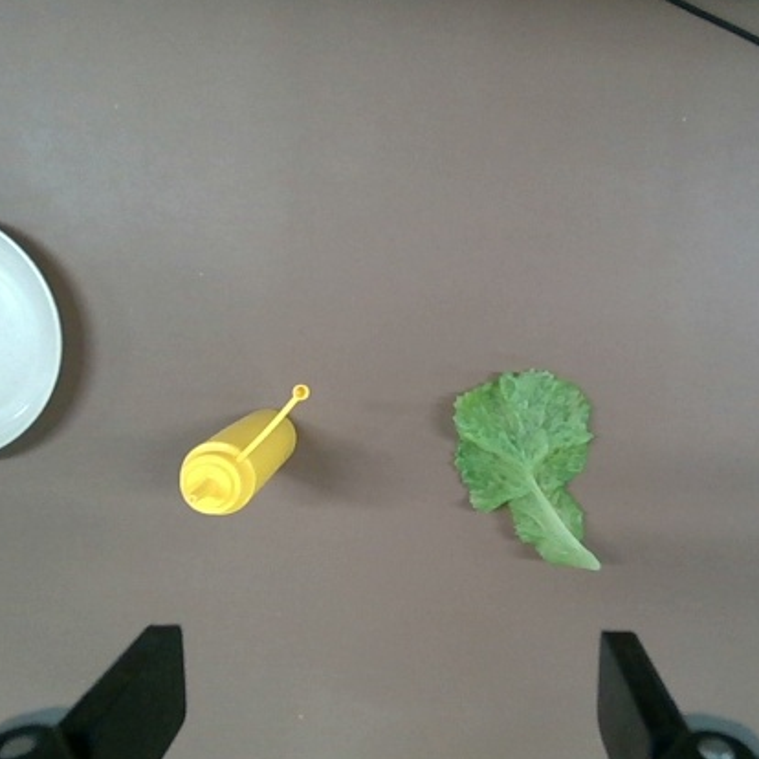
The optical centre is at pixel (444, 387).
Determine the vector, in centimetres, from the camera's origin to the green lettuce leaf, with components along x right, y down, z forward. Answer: (6.3, 3.5, 56.7)
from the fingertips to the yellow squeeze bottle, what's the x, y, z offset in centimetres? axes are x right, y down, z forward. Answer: (-11.9, -1.4, 27.3)
